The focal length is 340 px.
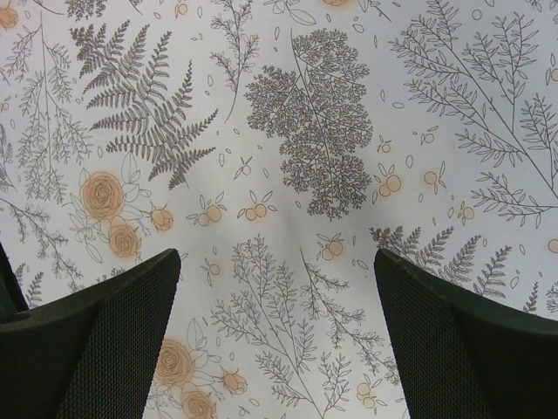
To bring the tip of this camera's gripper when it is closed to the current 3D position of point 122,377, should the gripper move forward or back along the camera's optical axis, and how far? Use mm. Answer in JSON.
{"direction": "back", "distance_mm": 53}

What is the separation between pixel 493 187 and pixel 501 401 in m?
0.191

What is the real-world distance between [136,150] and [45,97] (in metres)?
0.097

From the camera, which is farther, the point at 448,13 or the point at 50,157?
the point at 50,157

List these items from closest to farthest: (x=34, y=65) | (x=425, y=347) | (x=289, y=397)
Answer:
(x=425, y=347) → (x=289, y=397) → (x=34, y=65)

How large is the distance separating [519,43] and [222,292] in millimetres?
262

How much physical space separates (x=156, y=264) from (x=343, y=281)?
0.155 metres

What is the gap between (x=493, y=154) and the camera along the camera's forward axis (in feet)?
0.723

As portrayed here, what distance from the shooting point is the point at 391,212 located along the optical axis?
235 millimetres

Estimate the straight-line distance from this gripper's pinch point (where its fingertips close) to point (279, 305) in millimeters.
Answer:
117

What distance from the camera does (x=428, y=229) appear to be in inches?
9.10

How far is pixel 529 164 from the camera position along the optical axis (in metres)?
0.217

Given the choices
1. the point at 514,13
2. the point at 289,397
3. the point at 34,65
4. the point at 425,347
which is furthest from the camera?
the point at 34,65

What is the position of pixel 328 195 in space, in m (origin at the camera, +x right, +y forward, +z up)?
(0.035, 0.243, 0.013)

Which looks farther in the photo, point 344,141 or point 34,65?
point 34,65

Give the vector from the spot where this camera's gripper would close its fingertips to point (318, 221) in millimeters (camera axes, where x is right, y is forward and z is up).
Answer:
(29, 97, 13)

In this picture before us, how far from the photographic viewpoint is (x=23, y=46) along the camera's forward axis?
28.6 cm

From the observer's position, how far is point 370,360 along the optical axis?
244 mm

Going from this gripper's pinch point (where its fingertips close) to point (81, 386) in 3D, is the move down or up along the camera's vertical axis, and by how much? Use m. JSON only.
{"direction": "down", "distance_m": 0.020}

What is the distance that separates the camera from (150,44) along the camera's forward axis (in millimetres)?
263

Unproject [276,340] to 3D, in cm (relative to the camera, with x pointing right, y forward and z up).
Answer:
(-0.2, 25.8, -9.6)

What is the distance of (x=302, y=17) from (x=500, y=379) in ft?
0.803

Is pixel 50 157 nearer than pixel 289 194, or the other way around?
pixel 289 194

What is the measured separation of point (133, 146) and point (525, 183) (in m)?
0.281

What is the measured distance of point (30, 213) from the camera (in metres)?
0.295

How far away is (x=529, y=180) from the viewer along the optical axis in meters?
0.217

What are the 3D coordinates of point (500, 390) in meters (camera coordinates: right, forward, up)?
(0.042, 0.065, -0.034)
